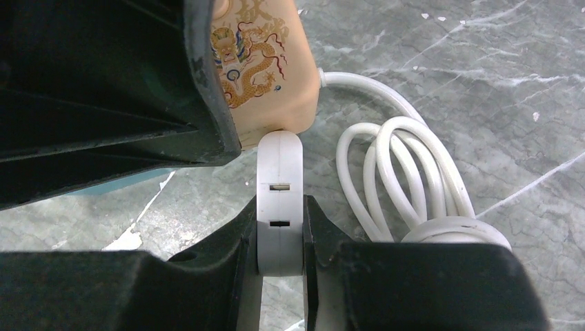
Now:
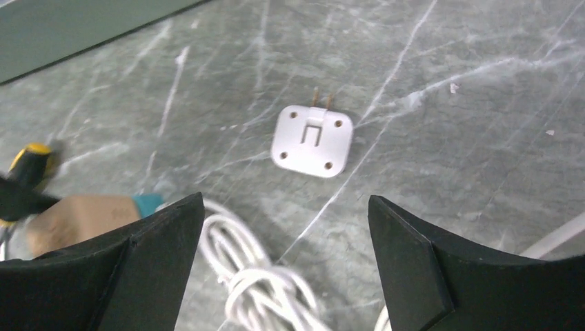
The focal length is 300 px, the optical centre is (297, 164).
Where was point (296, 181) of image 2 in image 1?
[517, 125]
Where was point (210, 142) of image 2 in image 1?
[397, 28]
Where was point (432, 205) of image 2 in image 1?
out of view
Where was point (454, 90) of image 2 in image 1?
out of view
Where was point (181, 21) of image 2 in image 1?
out of view
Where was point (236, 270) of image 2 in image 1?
[387, 223]
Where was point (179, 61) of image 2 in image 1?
out of view
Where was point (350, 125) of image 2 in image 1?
out of view
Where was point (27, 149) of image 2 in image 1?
out of view
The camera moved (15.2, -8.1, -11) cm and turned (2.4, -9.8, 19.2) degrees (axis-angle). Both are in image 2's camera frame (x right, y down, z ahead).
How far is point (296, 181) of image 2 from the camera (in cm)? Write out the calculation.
Same point in image 1: (517, 125)
Lens distortion: small
With the camera's turn undone = (517, 125) rotated by (-2.4, 9.8, -19.2) degrees = (576, 43)
Shift in x = 576 - 296 = 280 px
Pixels from centre = 576 - 297 = 279 px
Depth = (focal length × move right - pixels from centre × move ahead) / shift = (300 × 15.2 - 279 × (-11)) / 280 = (4560 - (-3069)) / 280 = 7629 / 280 = 27.2 cm
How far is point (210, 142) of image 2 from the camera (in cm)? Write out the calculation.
Same point in image 1: (397, 28)
Lens distortion: small
With the camera's turn undone = (397, 28) rotated by (-2.4, 9.8, -19.2) degrees = (402, 0)
Shift in x = 402 - 210 = 192 px
Pixels from centre = 402 - 297 = 105 px
Depth = (focal length × move right - pixels from centre × move ahead) / shift = (300 × 15.2 - 105 × (-11)) / 192 = (4560 - (-1155)) / 192 = 5715 / 192 = 29.8 cm
